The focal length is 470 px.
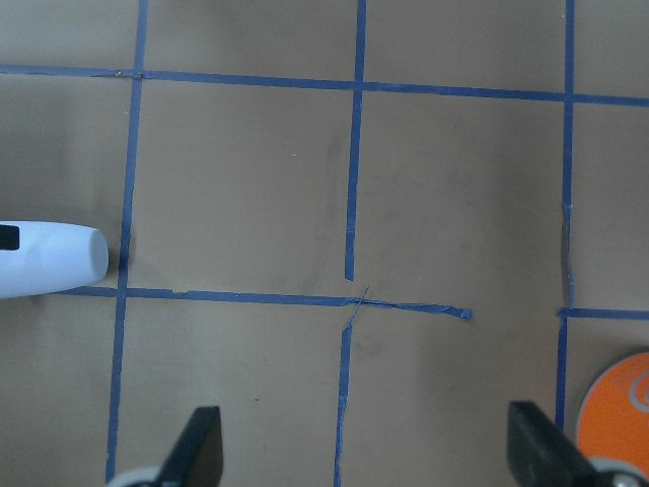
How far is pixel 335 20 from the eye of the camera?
51.8 cm

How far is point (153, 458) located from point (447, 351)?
1.101 ft

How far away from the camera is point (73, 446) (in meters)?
0.501

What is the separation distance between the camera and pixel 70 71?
20.20 inches

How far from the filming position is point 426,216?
1.689 ft

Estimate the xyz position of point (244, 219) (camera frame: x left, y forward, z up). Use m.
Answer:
(0.088, 0.511, 0.028)

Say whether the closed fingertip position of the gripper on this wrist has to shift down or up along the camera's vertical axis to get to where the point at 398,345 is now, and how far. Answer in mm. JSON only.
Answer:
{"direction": "down", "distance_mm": 51}

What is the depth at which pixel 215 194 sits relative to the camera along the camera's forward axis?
20.14 inches

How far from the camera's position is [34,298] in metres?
0.506

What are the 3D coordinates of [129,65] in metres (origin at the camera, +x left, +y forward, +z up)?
(0.215, 0.514, 0.197)

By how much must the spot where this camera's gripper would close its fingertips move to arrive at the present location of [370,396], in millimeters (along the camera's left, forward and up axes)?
(-36, 347, -105)

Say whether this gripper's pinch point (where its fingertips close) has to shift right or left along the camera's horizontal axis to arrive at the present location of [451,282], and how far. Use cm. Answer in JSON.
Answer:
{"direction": "right", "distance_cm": 12.5}

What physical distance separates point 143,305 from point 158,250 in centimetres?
6.2

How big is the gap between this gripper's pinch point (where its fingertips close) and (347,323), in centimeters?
35.1

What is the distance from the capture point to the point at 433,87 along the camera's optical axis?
1.701 ft

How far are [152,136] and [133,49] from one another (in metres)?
0.099

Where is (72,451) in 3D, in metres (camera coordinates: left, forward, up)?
(0.271, 0.500, -0.221)

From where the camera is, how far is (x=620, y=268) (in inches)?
20.34

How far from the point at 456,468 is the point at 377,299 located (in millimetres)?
200

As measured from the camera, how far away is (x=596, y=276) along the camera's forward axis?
1.692 ft

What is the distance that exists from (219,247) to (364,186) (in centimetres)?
17.1

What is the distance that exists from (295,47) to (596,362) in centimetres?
47.8
